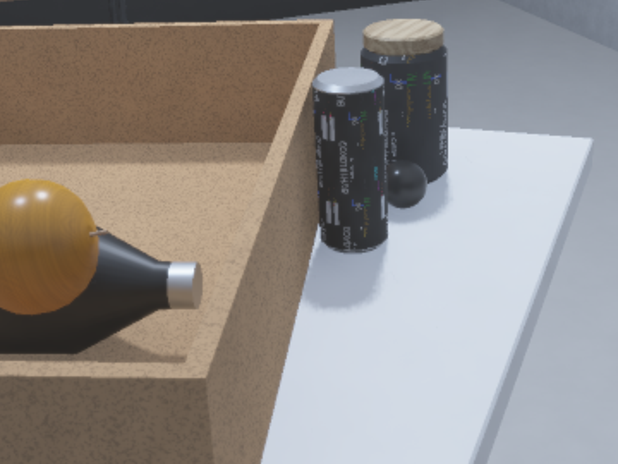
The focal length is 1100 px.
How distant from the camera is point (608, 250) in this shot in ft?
8.282

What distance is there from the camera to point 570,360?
83.39 inches

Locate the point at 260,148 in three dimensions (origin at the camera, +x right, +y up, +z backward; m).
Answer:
(-0.047, 0.079, -1.041)

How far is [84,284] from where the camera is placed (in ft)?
2.068

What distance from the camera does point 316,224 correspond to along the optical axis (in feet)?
2.865

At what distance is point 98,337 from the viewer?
699mm

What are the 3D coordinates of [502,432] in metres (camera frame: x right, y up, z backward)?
(0.336, -0.347, -1.925)

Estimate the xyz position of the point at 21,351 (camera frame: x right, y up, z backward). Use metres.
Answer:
(-0.181, -0.075, -0.701)

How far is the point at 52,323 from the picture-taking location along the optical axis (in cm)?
67.5

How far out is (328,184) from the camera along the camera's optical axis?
2.674 feet

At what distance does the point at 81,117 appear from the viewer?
1067 mm

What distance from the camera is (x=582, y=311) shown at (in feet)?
7.477
